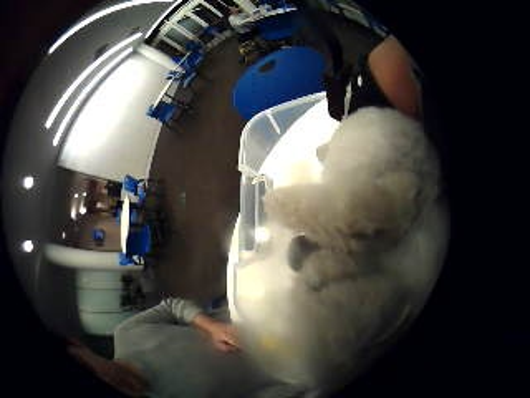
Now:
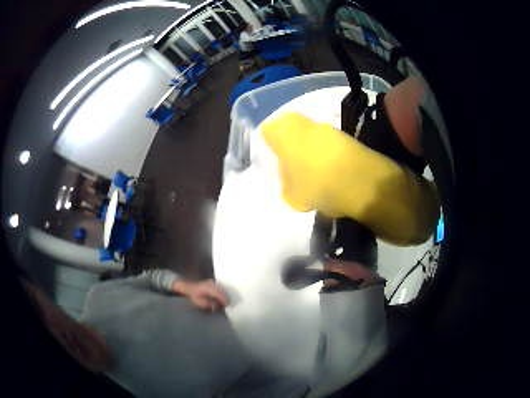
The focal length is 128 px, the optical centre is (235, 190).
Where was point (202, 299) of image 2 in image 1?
[221, 343]
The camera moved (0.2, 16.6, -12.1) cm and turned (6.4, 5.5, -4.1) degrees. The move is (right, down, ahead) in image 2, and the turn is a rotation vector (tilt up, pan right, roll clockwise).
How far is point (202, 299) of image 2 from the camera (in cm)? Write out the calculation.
In image 1: (221, 343)
Lens distortion: too large to triangulate
Estimated depth ~ 26.9 cm
